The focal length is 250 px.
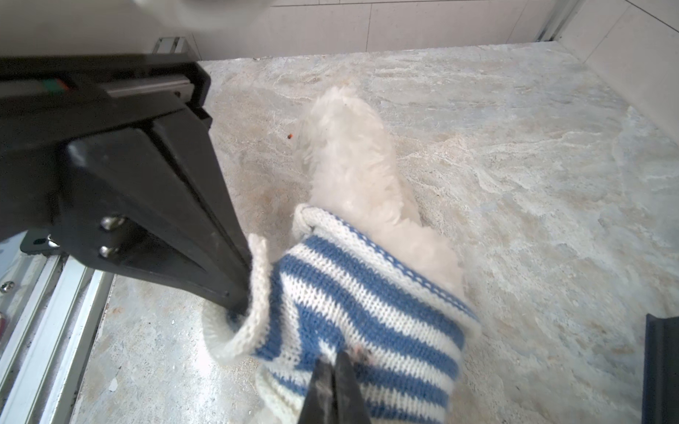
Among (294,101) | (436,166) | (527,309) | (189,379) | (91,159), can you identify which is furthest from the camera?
(294,101)

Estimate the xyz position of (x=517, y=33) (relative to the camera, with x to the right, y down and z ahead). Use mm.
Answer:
(370, -348, 562)

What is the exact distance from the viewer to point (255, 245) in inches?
3.98

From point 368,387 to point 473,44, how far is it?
67.5 centimetres

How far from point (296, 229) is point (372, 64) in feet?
1.354

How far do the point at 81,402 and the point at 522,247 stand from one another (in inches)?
16.30

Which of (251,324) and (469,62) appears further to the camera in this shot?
(469,62)

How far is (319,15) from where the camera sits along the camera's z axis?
1.575 ft

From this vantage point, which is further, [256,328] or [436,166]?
[436,166]

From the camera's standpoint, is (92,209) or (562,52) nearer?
(92,209)

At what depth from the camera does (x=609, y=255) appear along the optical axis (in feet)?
0.881

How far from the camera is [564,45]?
0.545 meters

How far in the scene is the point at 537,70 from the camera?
0.461 meters

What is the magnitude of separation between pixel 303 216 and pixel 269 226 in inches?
6.14

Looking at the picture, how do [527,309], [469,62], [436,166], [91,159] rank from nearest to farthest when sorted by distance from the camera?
1. [91,159]
2. [527,309]
3. [436,166]
4. [469,62]

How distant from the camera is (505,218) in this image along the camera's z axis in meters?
0.286

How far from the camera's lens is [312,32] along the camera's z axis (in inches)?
19.51

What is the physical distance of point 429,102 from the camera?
0.396m

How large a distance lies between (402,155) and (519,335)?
0.217 metres

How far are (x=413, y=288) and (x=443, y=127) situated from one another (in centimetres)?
32.2

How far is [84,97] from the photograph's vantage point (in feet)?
0.238

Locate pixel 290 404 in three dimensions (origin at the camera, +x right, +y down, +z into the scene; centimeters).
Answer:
(-2.0, 7.2, 9.4)

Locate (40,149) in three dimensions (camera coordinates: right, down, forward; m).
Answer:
(-0.076, -0.015, 0.060)
